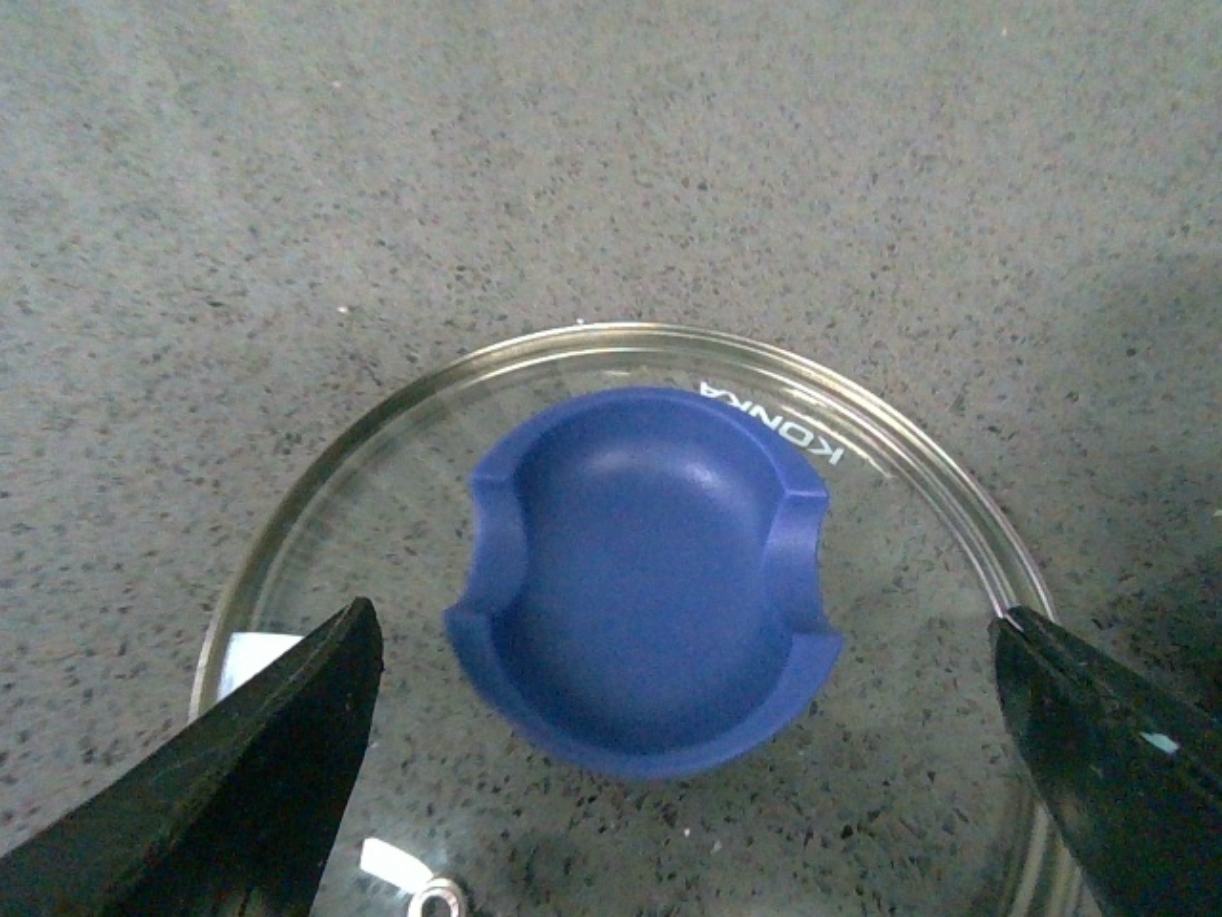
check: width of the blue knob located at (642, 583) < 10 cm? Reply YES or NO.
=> YES
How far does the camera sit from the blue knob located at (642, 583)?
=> 11.3 cm from the camera.
